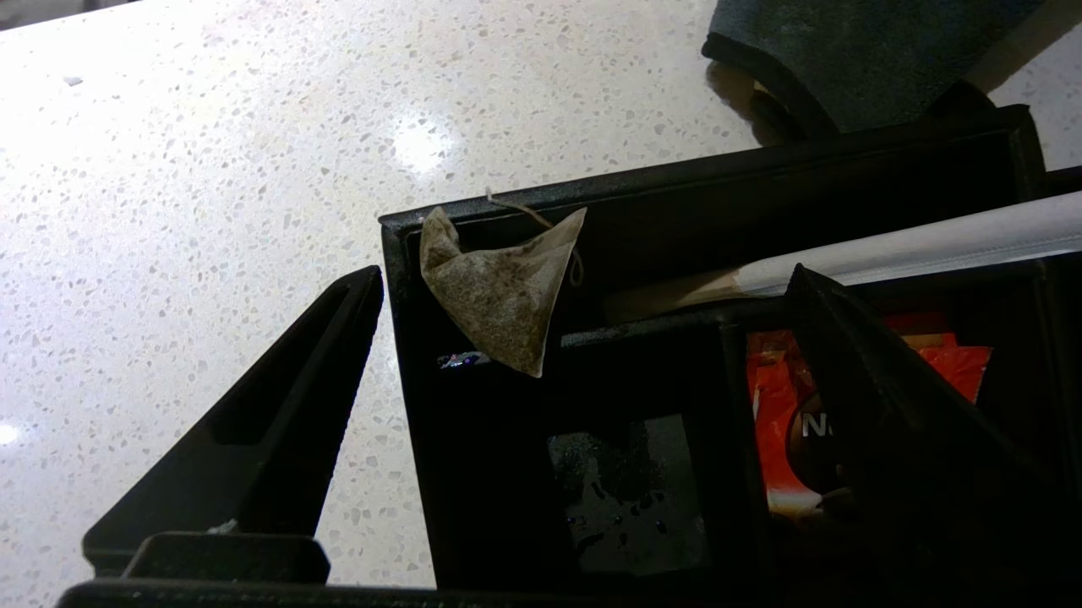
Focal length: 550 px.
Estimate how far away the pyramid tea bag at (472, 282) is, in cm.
12.7
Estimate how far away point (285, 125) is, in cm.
25.2
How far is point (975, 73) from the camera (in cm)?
22.8
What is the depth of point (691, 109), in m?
0.24
